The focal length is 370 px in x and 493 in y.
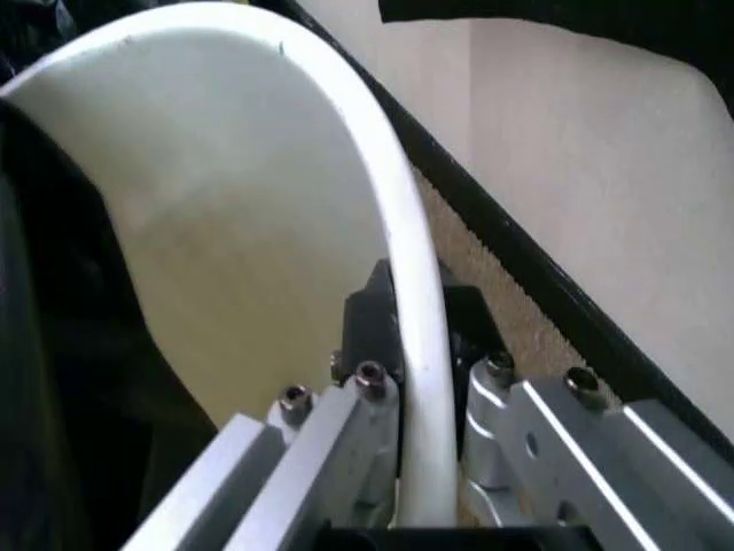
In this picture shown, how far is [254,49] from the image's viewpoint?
139 mm

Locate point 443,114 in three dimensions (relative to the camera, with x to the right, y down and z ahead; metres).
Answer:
(0.078, -0.118, 0.362)

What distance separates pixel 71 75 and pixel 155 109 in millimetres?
34

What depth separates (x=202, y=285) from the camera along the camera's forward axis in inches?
8.52

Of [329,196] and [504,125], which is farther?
[504,125]

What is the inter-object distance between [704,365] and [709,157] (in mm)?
114

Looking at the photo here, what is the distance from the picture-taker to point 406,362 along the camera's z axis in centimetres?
9.5

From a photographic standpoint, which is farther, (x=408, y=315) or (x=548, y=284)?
(x=548, y=284)

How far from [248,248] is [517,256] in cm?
26.2

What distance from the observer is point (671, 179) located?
0.661ft

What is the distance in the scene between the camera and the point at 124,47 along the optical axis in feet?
0.500

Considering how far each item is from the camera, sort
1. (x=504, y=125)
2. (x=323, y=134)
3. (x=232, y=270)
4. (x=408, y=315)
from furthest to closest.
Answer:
(x=504, y=125) → (x=232, y=270) → (x=323, y=134) → (x=408, y=315)

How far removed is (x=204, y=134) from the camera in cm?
17.2

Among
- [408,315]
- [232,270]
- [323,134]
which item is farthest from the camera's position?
[232,270]

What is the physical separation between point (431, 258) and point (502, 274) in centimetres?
30.5

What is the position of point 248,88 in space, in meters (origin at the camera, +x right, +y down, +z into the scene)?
(-0.046, -0.057, 0.151)

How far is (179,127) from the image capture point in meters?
0.172

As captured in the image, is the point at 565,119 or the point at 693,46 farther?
the point at 565,119

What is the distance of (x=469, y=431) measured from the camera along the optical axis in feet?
0.292

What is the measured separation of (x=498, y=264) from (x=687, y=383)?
170 millimetres

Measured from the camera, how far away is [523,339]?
36.2 centimetres

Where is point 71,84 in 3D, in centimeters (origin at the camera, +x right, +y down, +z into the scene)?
(-12.7, -6.3, 16.1)

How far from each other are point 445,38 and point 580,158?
132 mm
